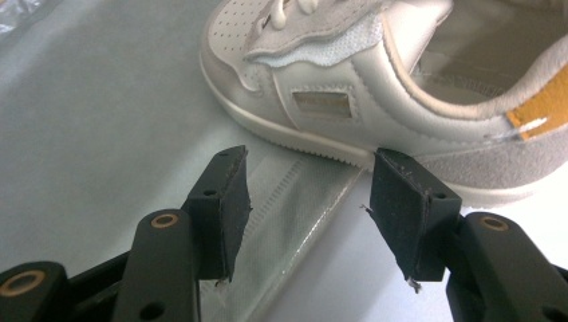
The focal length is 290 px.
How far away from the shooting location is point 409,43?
0.090m

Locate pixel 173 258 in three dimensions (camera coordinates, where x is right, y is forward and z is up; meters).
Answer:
(-0.022, 0.058, -0.020)

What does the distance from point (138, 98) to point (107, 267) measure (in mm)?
125

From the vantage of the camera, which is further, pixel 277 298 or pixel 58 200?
pixel 58 200

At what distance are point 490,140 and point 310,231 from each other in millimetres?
76

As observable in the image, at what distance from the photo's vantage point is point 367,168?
4.15 inches

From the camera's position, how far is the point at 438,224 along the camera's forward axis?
0.071 meters

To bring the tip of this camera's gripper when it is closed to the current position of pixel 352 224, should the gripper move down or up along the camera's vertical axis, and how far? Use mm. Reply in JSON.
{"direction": "down", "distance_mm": 22}

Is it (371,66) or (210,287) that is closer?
(371,66)

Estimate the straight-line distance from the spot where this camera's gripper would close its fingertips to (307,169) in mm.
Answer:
26

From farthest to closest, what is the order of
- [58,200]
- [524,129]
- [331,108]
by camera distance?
[58,200]
[331,108]
[524,129]

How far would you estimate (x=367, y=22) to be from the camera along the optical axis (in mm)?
79

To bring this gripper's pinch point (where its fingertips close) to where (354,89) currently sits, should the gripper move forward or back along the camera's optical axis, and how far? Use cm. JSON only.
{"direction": "back", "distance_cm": 2.4}

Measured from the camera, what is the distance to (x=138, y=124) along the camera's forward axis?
0.162m

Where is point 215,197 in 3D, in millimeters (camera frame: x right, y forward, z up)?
(-17, 73, -9)

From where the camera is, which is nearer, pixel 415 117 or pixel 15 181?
pixel 415 117

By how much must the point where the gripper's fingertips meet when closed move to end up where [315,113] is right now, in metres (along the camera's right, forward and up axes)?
(0.001, -0.007, 0.024)

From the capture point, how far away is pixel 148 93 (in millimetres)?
168

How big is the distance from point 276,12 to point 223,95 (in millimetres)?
49

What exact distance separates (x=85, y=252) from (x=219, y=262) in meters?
0.104

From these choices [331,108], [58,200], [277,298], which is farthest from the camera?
[58,200]

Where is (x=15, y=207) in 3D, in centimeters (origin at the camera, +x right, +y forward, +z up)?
(-14.3, 15.5, -2.5)

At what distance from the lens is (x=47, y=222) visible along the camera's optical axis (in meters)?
0.149

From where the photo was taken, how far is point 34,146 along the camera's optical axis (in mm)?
166

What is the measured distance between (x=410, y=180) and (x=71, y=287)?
83 millimetres

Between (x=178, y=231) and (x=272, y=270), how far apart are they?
6.9 centimetres

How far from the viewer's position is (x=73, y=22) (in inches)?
7.71
